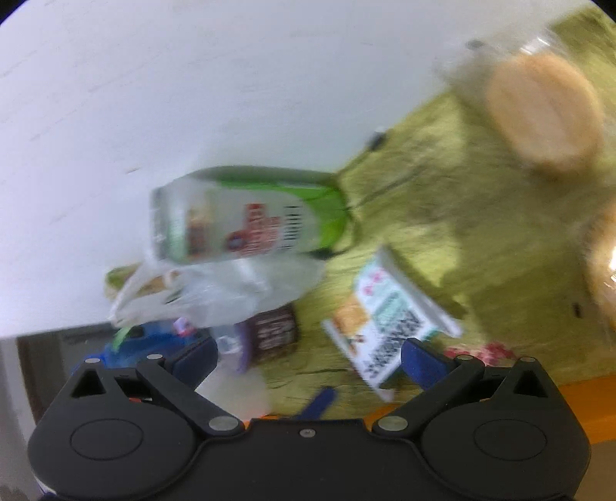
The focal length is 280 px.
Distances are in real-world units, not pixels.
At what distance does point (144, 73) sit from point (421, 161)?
0.640 feet

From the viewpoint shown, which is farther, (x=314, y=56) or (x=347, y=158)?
(x=347, y=158)

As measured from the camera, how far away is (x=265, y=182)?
0.753ft

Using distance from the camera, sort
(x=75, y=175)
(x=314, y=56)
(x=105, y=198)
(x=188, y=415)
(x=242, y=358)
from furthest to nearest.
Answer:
(x=242, y=358), (x=105, y=198), (x=75, y=175), (x=314, y=56), (x=188, y=415)

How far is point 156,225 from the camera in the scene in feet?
0.618

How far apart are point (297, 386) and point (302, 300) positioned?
131 millimetres

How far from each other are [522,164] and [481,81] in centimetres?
6.7

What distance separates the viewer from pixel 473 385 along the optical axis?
73mm

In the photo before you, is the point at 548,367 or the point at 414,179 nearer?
the point at 548,367

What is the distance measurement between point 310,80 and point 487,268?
0.166 metres

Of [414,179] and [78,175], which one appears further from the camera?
[414,179]

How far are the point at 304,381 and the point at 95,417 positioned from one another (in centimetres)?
34.0

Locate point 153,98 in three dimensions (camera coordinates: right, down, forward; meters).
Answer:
(-0.085, -0.095, 0.122)

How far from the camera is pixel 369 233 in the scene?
25.2 centimetres

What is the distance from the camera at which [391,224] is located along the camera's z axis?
0.232 metres

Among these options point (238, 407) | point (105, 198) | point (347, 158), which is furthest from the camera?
point (238, 407)

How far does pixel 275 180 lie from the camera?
239 millimetres

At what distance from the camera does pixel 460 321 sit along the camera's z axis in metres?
0.191

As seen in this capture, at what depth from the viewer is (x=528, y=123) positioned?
99 mm

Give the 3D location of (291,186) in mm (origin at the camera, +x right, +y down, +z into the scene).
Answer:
(-14, -71, 236)

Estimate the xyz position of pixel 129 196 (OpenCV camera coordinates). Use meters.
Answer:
(-0.148, -0.062, 0.201)

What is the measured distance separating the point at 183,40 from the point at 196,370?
0.484 ft

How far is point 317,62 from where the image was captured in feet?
0.433
